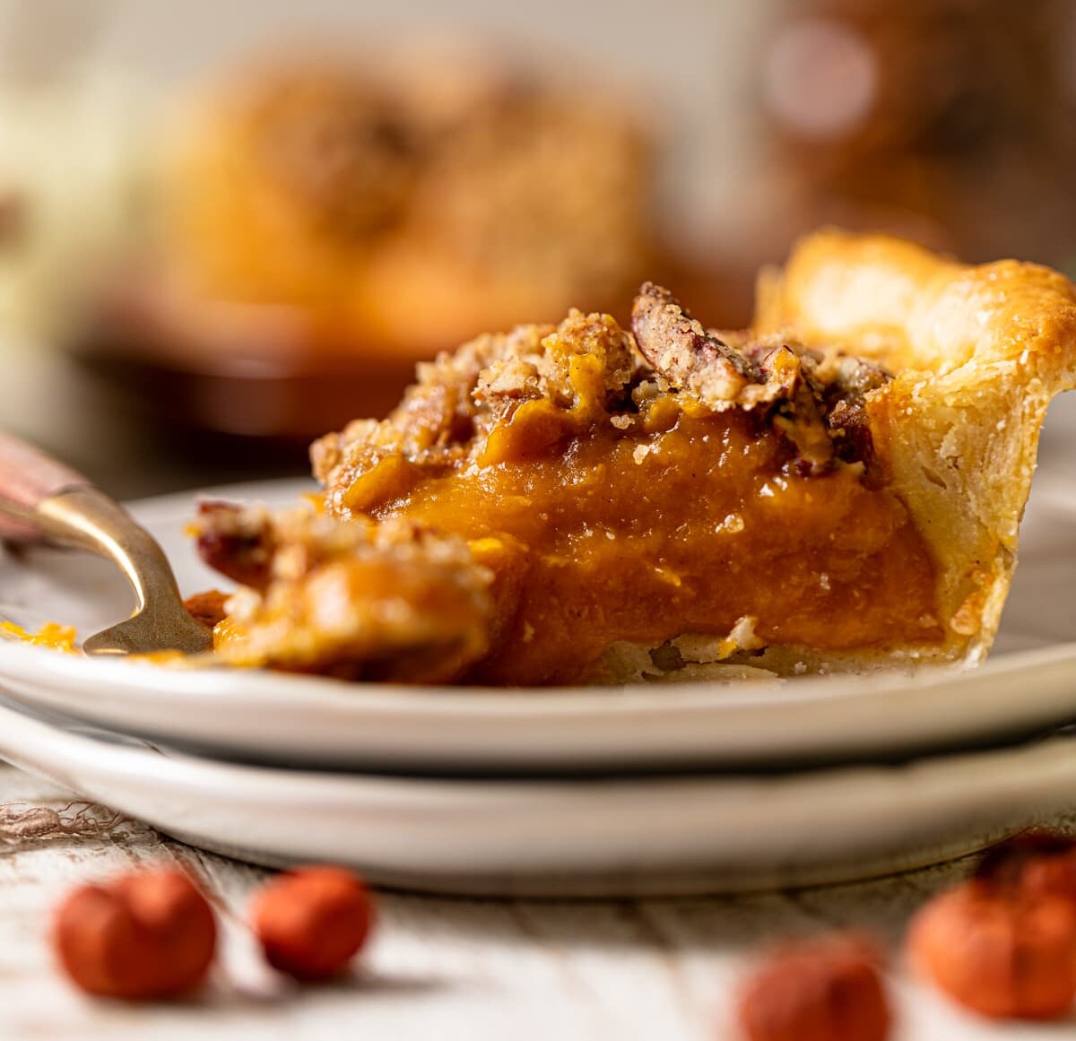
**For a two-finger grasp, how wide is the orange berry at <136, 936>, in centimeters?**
1.7 cm

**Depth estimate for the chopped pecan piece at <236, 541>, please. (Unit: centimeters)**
28.7 cm

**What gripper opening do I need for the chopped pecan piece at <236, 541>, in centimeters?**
1.2 cm

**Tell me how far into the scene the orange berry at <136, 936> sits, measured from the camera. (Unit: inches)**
10.2 in

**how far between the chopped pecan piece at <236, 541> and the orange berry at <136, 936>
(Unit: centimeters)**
5.1 cm

